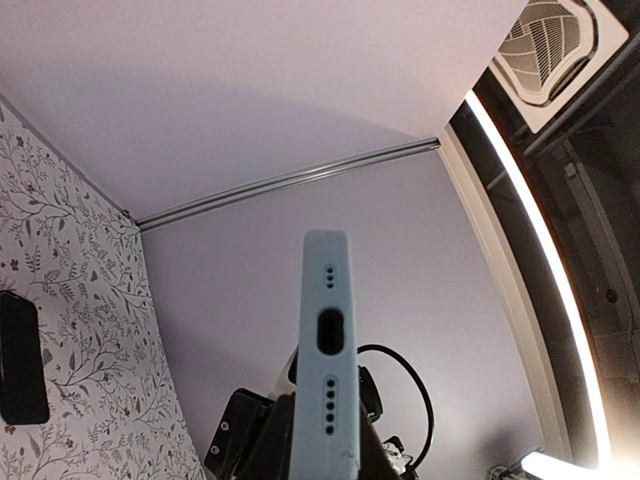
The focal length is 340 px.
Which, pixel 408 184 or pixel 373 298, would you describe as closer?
pixel 373 298

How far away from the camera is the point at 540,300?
7.587 ft

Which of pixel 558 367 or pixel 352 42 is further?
pixel 558 367

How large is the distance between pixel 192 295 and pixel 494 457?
97.2 centimetres

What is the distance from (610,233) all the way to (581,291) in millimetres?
706

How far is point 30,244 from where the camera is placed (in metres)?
0.358

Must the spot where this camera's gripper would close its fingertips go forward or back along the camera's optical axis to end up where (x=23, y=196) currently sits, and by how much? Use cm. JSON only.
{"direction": "forward", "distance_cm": 26.5}

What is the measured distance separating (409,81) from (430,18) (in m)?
0.191

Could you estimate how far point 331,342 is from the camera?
2.92 inches

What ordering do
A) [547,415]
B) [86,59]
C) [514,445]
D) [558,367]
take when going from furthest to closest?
[558,367]
[547,415]
[514,445]
[86,59]

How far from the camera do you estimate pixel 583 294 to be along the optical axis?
86.00 inches

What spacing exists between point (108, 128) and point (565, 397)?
3.196 m

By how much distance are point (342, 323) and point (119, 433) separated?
55.6cm

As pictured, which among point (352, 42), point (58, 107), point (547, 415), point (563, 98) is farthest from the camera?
point (547, 415)

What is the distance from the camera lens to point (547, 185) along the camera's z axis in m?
2.458

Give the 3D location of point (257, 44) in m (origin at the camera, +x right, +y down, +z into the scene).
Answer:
(-0.095, -0.305, 0.481)

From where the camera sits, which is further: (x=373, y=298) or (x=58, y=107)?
(x=373, y=298)

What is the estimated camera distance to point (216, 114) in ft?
1.997

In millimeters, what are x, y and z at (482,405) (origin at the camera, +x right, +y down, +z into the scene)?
(467, 479, 803)

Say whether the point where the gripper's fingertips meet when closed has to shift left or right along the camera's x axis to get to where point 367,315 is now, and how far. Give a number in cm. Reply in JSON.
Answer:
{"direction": "right", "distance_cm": 13.2}

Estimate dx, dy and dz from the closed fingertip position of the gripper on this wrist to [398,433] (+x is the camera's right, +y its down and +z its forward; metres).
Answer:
(0.212, 0.464, 0.676)

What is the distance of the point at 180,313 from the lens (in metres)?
0.827

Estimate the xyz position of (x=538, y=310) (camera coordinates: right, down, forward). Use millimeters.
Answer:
(1781, 603, 2302)

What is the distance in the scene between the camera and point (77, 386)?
367mm

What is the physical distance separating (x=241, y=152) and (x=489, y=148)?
2447mm

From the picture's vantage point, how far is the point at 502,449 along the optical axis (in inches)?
29.70

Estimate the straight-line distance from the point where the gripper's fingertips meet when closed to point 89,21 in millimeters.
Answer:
497
